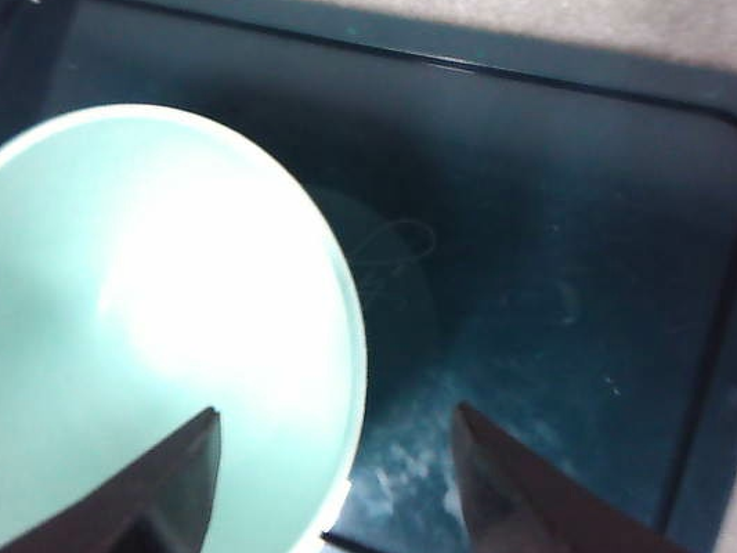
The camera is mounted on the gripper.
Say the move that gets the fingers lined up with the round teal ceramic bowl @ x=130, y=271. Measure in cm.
Needs 6.4 cm to the left and 0.3 cm up to point at the round teal ceramic bowl.
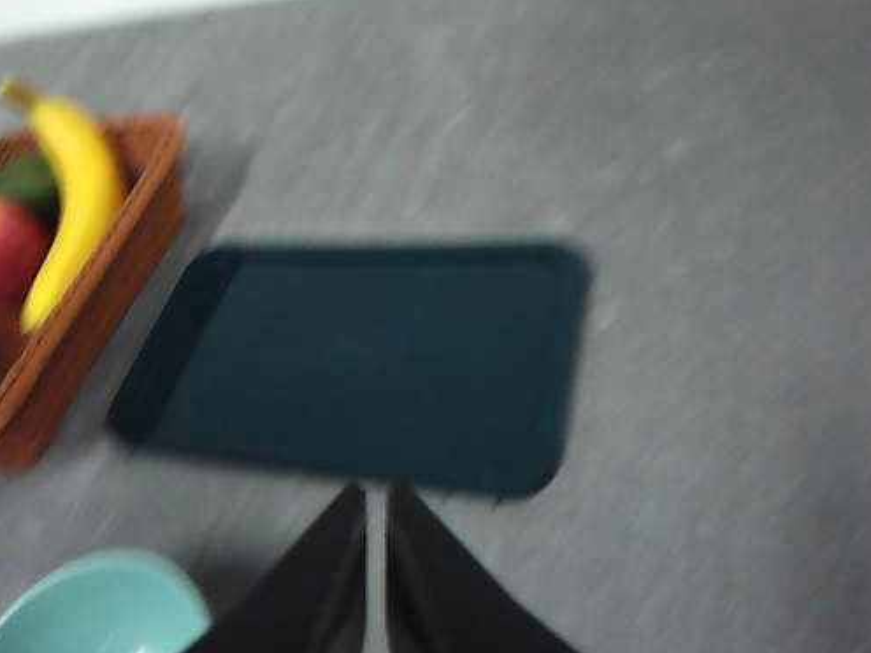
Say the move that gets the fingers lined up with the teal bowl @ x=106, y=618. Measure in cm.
Needs 12.1 cm to the left and 18.5 cm down to point at the teal bowl.
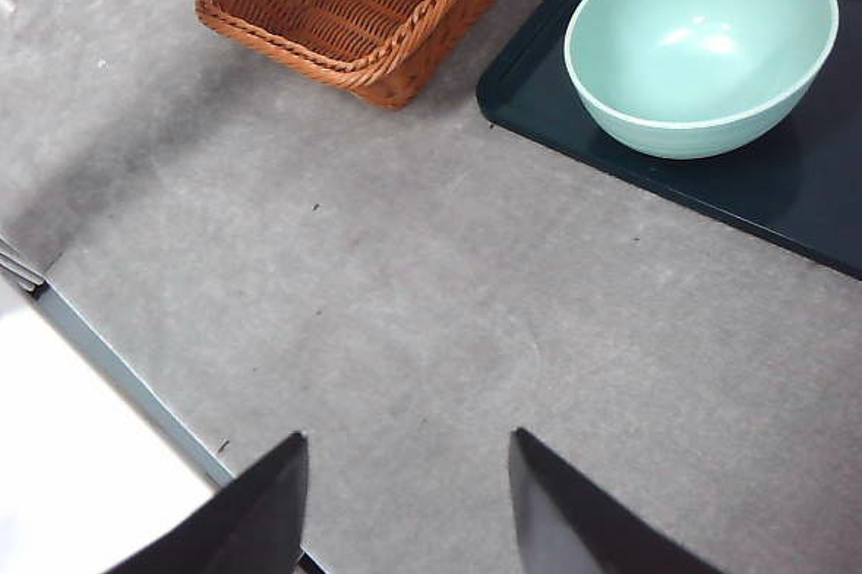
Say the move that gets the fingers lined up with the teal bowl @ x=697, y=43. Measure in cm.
Needs 16.2 cm to the right and 6.9 cm up to point at the teal bowl.
